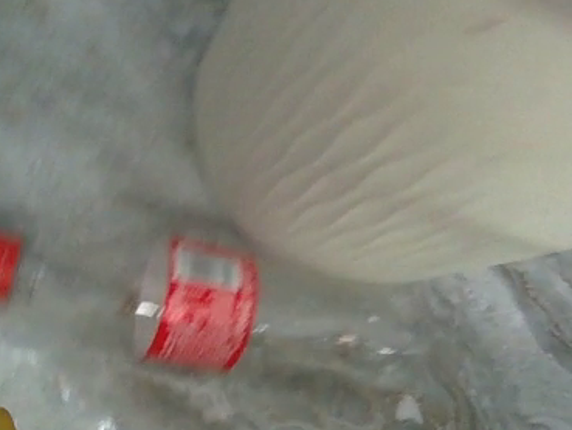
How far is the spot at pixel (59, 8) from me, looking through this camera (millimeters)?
Around 370 millimeters.

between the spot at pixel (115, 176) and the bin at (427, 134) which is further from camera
The spot at pixel (115, 176).

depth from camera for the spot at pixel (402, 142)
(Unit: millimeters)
Around 221 millimeters.

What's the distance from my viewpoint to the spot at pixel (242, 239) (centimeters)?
Around 37.9 centimeters.

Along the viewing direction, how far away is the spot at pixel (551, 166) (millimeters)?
Around 189 millimeters.

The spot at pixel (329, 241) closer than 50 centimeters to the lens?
Yes.

